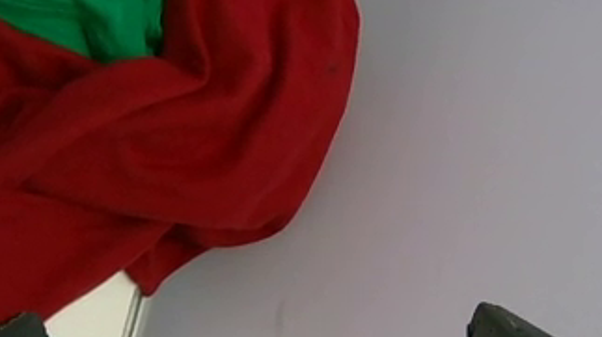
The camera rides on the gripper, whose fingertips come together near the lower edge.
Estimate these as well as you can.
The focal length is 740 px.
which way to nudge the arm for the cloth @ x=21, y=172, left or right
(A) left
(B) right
A
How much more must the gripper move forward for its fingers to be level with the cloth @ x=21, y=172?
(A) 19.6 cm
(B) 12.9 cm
B
